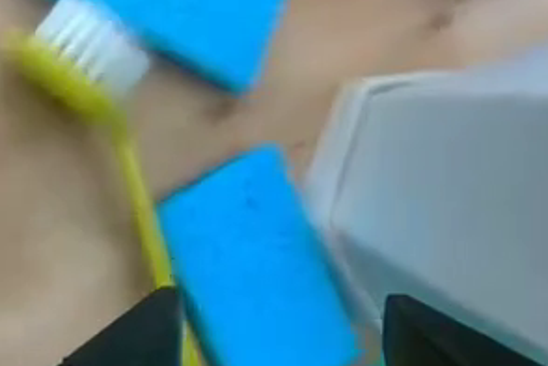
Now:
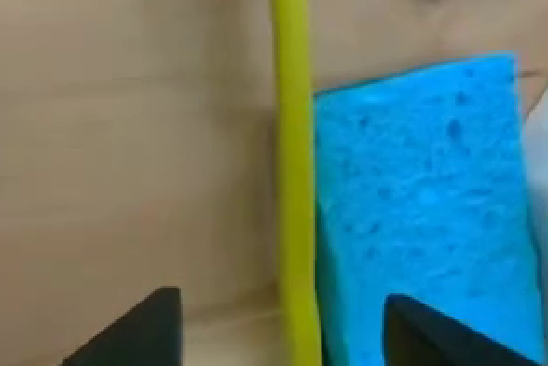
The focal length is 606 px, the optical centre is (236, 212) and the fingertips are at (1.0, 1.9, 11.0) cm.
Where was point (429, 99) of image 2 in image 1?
[230, 187]
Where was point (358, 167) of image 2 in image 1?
[196, 238]
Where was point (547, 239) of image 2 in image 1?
[328, 252]
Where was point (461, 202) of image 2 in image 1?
[266, 242]
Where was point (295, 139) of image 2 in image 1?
[149, 237]
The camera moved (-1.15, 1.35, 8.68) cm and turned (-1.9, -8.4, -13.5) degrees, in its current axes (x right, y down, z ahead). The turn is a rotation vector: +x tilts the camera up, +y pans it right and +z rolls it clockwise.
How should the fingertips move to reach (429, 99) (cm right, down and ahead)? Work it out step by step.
In image 1: (230, 187)
Lens distortion: small
Without the rotation = (230, 187) rotated by (1.9, 8.4, 13.5) degrees = (327, 176)
Shift in x = 327 - 429 = -102 px
Pixels from centre = 327 - 236 = 91 px
Depth = (focal length * move right - pixels from centre * move ahead) / shift = (606 * (-1.15) - 91 * 8.68) / (-102) = (-696.9 - 789.88) / (-102) = -1486.78 / (-102) = 14.6 cm
Right of the camera = (x - centre x) * depth / focal length = (429 - 236) * 14.6 / 606 = 4.6 cm
Down from the camera = (y - centre y) * depth / focal length = (99 - 212) * 14.6 / 606 = -2.7 cm
From the fingertips = (right, down, depth) - fingertips = (4.6, -2.7, 14.6) - (1.0, 1.9, 11.0) = (3.6, -4.6, 3.6) cm
Would the fingertips close on that exact spot? no
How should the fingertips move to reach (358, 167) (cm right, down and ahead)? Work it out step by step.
In image 1: (196, 238)
Lens distortion: small
Without the rotation = (196, 238) rotated by (1.9, 8.4, 13.5) degrees = (282, 218)
Shift in x = 282 - 358 = -76 px
Pixels from centre = 282 - 236 = 46 px
Depth = (focal length * move right - pixels from centre * move ahead) / shift = (606 * (-1.15) - 46 * 8.68) / (-76) = (-696.9 - 399.28) / (-76) = -1096.18 / (-76) = 14.4 cm
Right of the camera = (x - centre x) * depth / focal length = (358 - 236) * 14.4 / 606 = 2.9 cm
Down from the camera = (y - centre y) * depth / focal length = (167 - 212) * 14.4 / 606 = -1.1 cm
From the fingertips = (right, down, depth) - fingertips = (2.9, -1.1, 14.4) - (1.0, 1.9, 11.0) = (1.9, -3.0, 3.4) cm
Would the fingertips close on that exact spot? no
